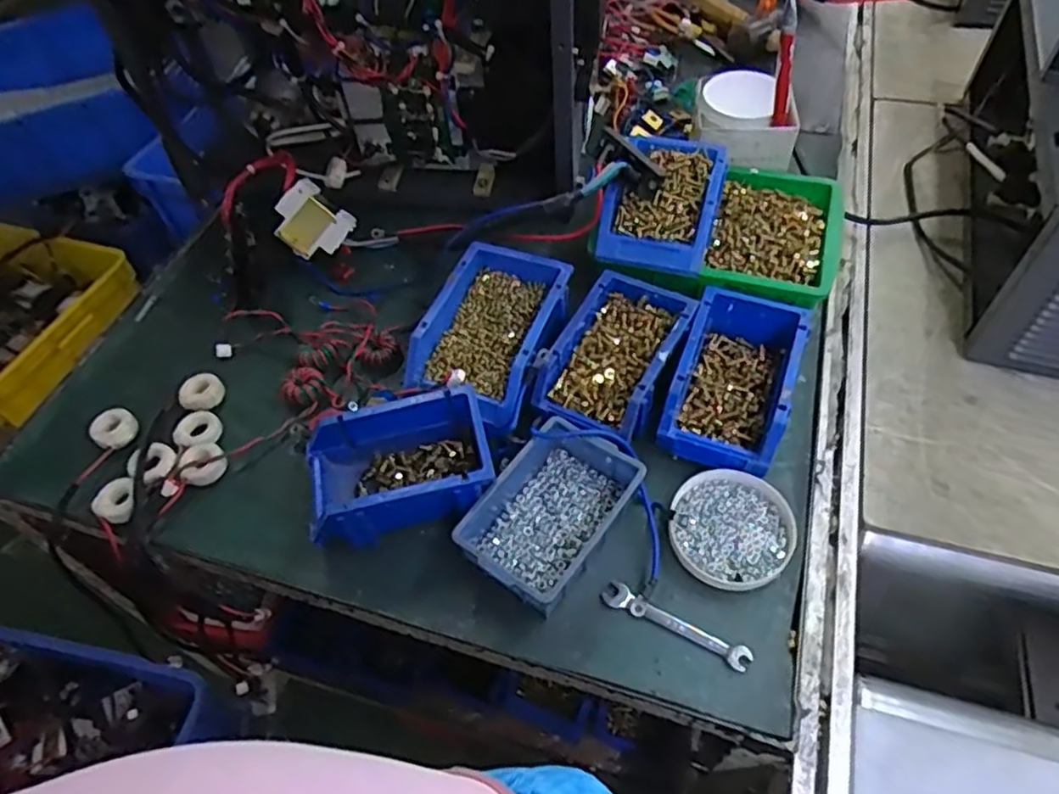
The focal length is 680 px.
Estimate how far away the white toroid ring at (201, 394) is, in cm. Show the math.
Edge pixels: (177, 391), (226, 391)
Physical size ≈ 5.1 cm
Apparent size = 226 - 177 = 49 px
Depth = focal length * physical size / apparent size = 680 * 5.1 / 49 = 70.8 cm
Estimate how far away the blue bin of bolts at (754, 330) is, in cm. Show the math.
Edge pixels: (757, 297), (711, 467)
Physical size ≈ 16.5 cm
Apparent size = sqrt((757 - 711)^2 + (467 - 297)^2) = 176 px
Depth = focal length * physical size / apparent size = 680 * 16.5 / 176 = 63.8 cm
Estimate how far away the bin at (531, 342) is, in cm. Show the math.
Edge pixels: (570, 264), (491, 436)
Physical size ≈ 19.1 cm
Apparent size = sqrt((570 - 491)^2 + (436 - 264)^2) = 189 px
Depth = focal length * physical size / apparent size = 680 * 19.1 / 189 = 68.7 cm
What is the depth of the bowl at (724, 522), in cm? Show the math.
Edge pixels: (668, 530), (797, 530)
Physical size ≈ 11.1 cm
Apparent size = 797 - 668 = 129 px
Depth = focal length * physical size / apparent size = 680 * 11.1 / 129 = 58.5 cm
